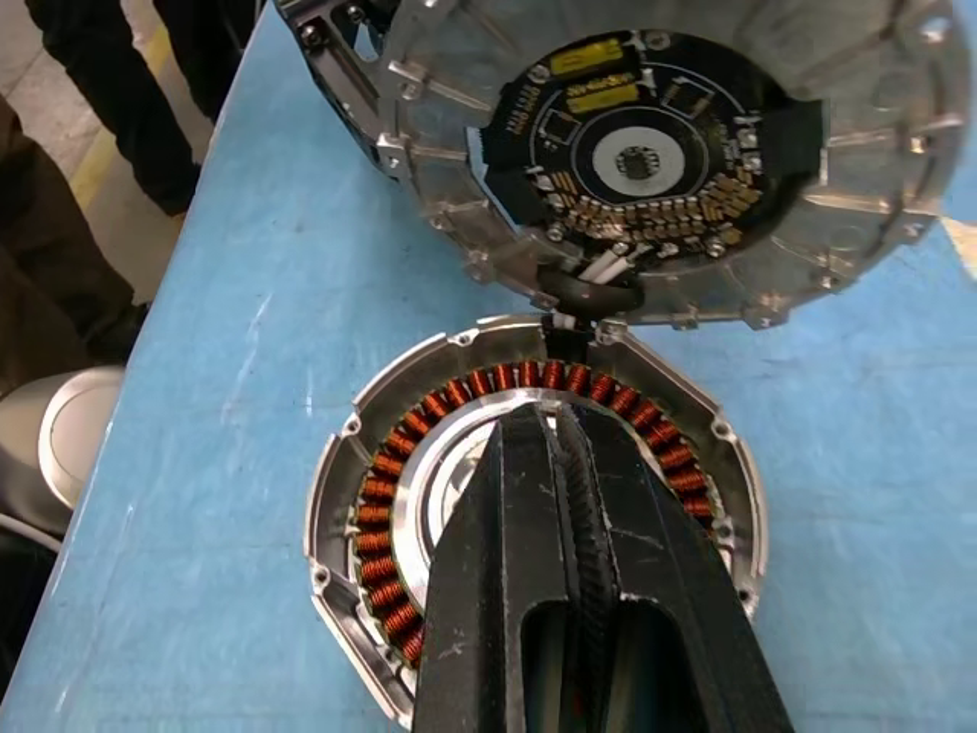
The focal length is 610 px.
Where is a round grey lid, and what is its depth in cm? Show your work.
Location: (80, 411)
Edge pixels: (52, 490), (93, 369)
Apparent size = sqrt((93 - 52)^2 + (490 - 369)^2) = 128 px
Real size ≈ 6.3 cm
Depth = focal length * real size / apparent size = 610 * 6.3 / 128 = 30.0 cm
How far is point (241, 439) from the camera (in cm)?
18.0
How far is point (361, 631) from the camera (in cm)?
12.0
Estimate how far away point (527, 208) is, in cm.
11.6
